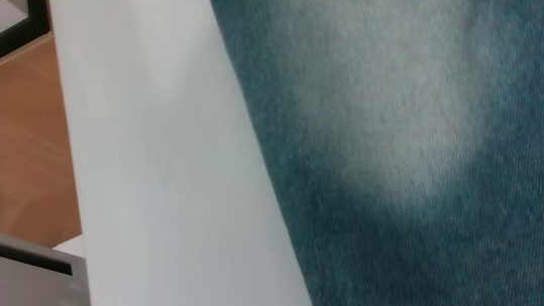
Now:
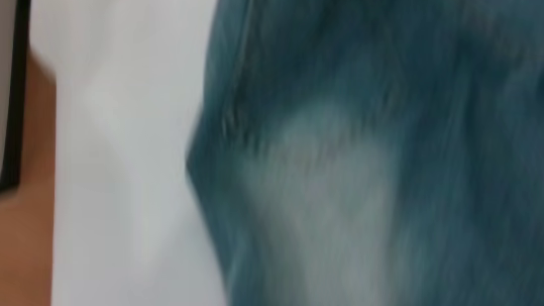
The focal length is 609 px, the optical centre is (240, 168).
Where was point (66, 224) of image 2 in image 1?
[66, 56]
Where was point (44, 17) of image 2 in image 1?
out of view
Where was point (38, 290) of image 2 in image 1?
hidden
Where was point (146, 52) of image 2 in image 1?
out of view
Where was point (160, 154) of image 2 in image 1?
out of view
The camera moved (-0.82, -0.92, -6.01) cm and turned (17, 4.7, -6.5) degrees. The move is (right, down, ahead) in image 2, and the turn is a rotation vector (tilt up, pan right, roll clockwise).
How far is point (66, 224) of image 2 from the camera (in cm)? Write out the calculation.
Same point in image 1: (66, 56)
Lens distortion: small
Without the rotation = (66, 56) rotated by (-17, -4.7, 6.5) degrees = (17, 215)
Disparity in x = 17 - 66 = -49 px
Pixels from centre = 17 - 240 = -223 px
Depth = (focal length * move right - pixels from centre * move ahead) / disparity = (609 * (-0.82) - (-223) * (-6.01)) / (-49) = (-499.38 - 1340.23) / (-49) = -1839.61 / (-49) = 37.5 cm
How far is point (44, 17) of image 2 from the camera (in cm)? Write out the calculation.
Same point in image 1: out of view, so can't triangulate
Estimated depth ≈ 52.7 cm
